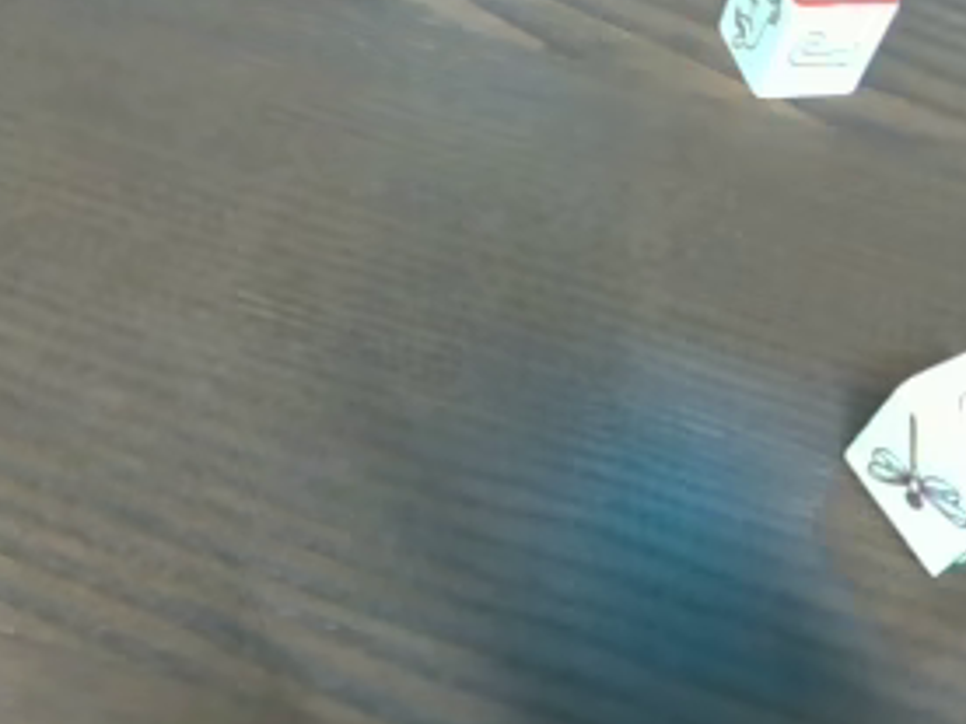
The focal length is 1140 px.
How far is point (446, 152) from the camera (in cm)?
27.1
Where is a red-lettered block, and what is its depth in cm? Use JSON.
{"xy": [806, 15], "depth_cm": 27.6}
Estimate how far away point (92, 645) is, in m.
0.196
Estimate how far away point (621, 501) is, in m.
0.225
